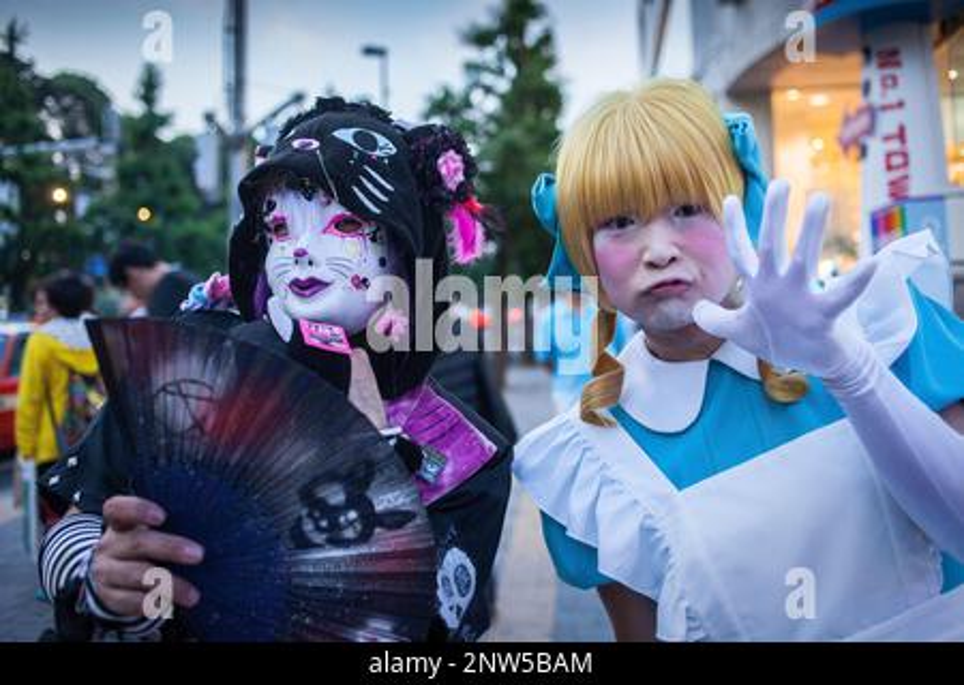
Prompt: Depth-wise, how much farther is the black hat with cat ears at pixel column 365, row 187 than the white glove at pixel column 785, row 292? No need to be exact. Tell me briefly.
Response: The black hat with cat ears at pixel column 365, row 187 is farther by 168 millimeters.

Prompt: distance from the woman with cat face makeup at pixel column 328, row 326 to the black top at pixel column 444, row 516? No need to be exact. Tell me briefly.
Response: It's about 233 millimeters.

Prompt: Camera distance of the woman with cat face makeup? No need to be exact. Tell me briefly.
Response: It's about 1145 millimeters away.

